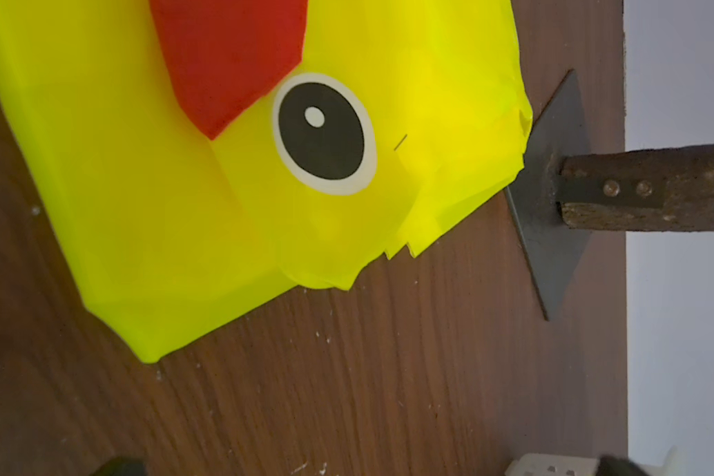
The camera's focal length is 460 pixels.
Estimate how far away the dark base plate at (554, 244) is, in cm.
35.4
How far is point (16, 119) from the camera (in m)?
0.127
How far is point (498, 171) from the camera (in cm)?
28.0
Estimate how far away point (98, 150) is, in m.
0.138
